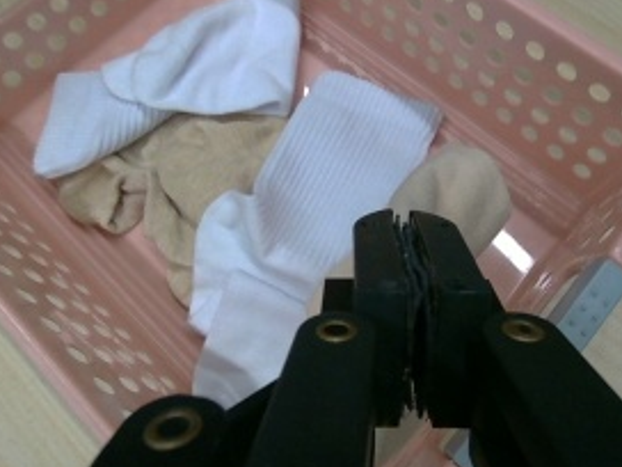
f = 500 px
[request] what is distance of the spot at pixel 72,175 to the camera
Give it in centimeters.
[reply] Close to 26.4 centimeters.
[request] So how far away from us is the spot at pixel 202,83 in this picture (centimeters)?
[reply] Somewhere near 26.0 centimeters.
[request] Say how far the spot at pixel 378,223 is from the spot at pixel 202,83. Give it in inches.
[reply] It's about 7.1 inches.
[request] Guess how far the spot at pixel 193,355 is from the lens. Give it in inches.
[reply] About 9.3 inches.
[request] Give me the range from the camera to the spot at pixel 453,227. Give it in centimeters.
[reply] The depth is 10.2 centimeters.
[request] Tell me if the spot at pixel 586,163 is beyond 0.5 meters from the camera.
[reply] No.
